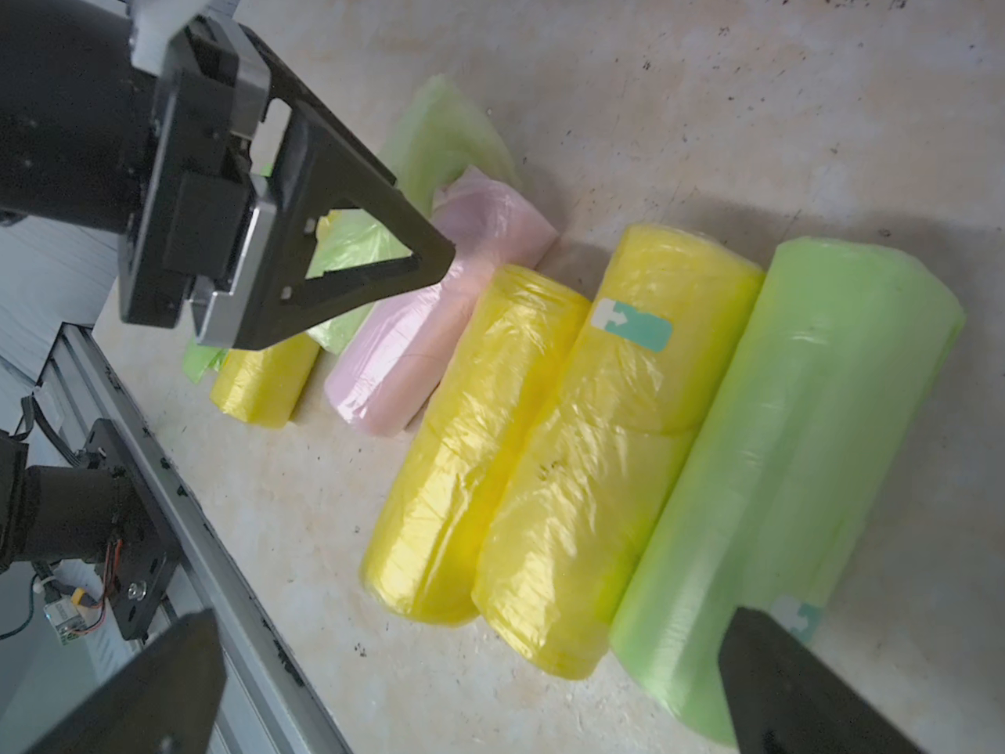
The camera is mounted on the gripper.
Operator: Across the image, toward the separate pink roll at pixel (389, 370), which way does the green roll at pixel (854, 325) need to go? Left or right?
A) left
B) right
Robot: A
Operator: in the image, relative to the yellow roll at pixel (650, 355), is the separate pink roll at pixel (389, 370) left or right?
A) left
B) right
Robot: A
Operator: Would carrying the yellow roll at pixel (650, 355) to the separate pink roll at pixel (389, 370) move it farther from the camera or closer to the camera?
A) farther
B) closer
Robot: A
